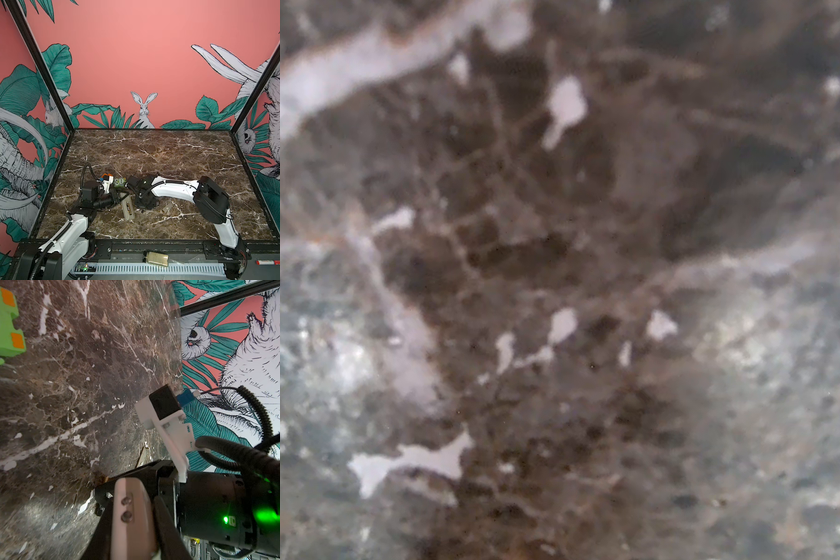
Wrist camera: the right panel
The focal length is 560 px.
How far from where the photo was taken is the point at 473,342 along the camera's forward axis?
7.1 centimetres

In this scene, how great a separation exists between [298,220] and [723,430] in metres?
0.060

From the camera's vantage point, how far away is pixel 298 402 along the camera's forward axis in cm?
7.4

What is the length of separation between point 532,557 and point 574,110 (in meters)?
0.062

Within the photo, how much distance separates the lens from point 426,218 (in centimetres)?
6.6

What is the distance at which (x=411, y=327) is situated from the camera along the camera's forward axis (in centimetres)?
7.0

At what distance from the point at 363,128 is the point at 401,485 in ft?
0.156

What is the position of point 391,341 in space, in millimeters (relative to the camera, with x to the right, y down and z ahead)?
(-22, 8, 71)

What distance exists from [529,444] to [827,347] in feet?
0.129

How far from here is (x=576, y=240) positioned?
0.067 metres

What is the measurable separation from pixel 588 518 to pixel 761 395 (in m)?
0.030

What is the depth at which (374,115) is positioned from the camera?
61 mm

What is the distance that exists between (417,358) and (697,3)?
1.93 inches

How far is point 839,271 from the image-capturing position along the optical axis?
0.070m

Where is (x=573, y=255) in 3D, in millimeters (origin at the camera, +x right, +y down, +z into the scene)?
(1, -2, 68)

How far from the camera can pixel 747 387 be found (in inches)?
2.95

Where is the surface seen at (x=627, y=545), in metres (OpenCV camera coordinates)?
(0.010, 0.038, 0.084)

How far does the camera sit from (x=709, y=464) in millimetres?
79
